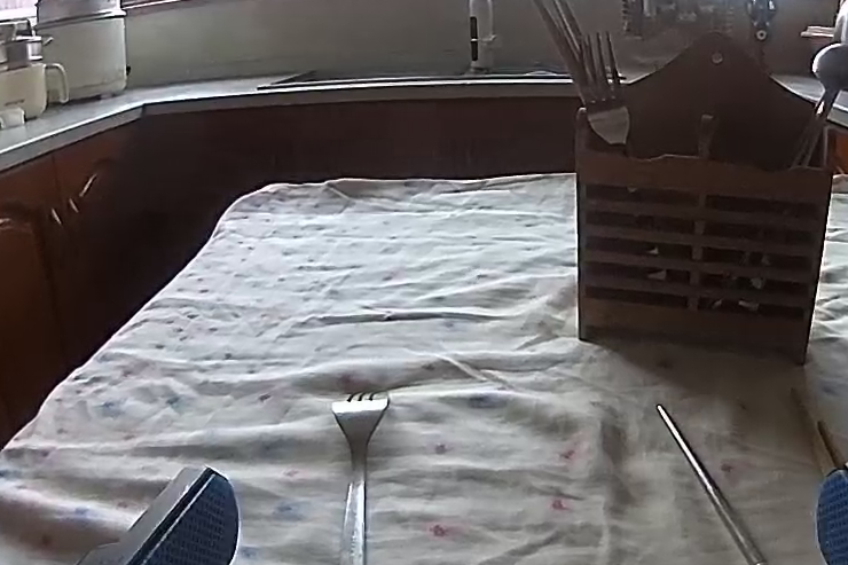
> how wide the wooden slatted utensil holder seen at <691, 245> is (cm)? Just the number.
14.4
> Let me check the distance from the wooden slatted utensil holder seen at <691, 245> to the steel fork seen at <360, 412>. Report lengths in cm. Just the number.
20.4
